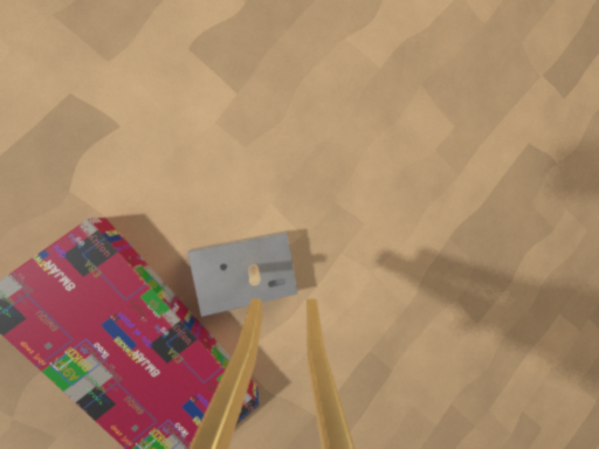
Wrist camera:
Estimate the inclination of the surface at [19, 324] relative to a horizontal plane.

0 degrees.

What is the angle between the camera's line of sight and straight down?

12 degrees.

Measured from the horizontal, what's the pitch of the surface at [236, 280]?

0 degrees.

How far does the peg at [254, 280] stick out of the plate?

3cm.

